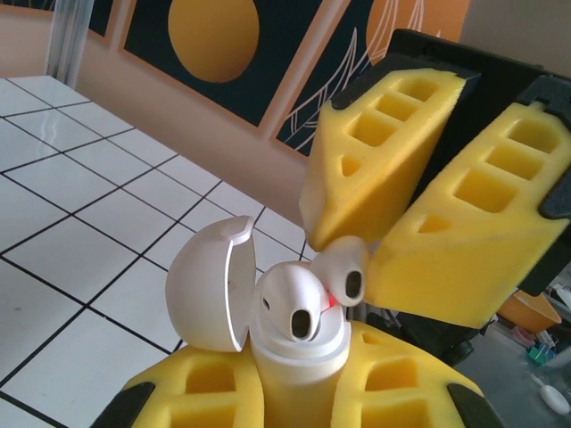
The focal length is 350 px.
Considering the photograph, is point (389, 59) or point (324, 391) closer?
point (324, 391)

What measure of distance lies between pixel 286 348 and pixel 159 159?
2.095 ft

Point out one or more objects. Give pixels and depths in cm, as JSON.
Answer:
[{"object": "seated earbud", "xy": [290, 304], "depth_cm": 6.6}, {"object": "open charging case", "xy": [299, 358], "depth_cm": 6.5}]

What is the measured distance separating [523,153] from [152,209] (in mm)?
509

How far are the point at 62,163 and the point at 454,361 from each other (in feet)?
1.898

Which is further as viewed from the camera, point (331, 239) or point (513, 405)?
point (513, 405)

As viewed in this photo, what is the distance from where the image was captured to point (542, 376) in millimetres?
709

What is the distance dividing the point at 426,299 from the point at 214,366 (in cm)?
4.6

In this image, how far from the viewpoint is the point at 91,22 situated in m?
0.685

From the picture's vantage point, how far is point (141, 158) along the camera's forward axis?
2.030 ft

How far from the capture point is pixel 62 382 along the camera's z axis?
0.290m

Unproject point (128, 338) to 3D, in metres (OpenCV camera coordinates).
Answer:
(-0.154, 0.121, 0.348)

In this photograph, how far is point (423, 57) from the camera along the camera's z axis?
0.120 m

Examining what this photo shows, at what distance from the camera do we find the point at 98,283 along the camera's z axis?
0.380 meters

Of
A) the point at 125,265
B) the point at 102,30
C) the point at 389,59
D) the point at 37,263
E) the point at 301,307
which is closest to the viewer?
the point at 301,307

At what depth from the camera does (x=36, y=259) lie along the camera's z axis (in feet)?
1.198

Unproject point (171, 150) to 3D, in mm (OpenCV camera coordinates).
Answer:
(-221, -130, 695)

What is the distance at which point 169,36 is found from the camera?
0.671 meters
